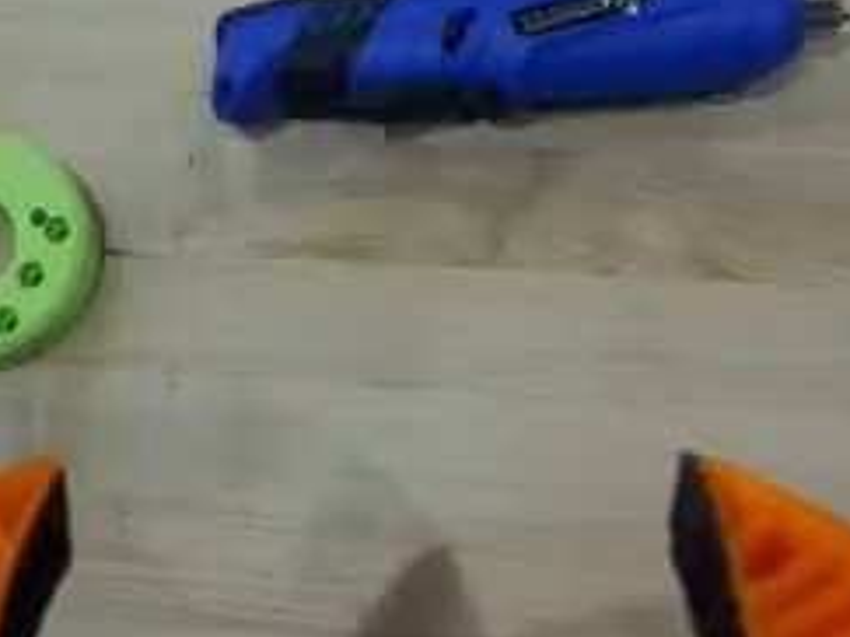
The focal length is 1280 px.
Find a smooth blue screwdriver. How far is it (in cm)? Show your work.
Pixel: (512, 40)
Edge pixels: (214, 67), (848, 7)
Size in the image = √((848 − 214)² + (67 − 7)²) = 637 px
Real size ≈ 22.7 cm
Distance from the camera = focal length × real size ÷ size in the image = 1280 × 22.7 ÷ 637 = 45.6 cm
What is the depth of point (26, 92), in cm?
50.3
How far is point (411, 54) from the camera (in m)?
0.440
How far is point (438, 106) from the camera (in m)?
0.450
